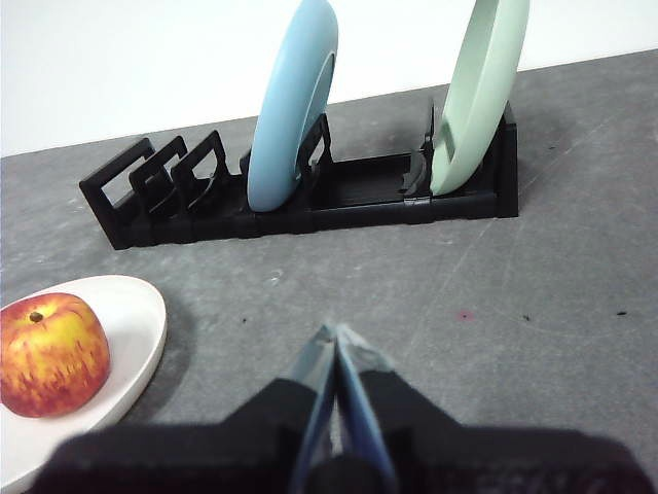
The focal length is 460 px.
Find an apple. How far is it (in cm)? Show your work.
Position in the image: (56, 350)
Edge pixels: (55, 293), (55, 415)
Apparent size = 415 − 293 = 122 px
Actual size ≈ 7.6 cm
Distance from the camera = focal length × actual size / apparent size = 460 × 7.6 / 122 = 28.7 cm
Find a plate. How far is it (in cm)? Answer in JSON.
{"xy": [126, 304], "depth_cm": 37.1}
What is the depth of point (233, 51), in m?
0.732
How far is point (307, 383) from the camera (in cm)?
9.3
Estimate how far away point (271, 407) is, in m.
0.084
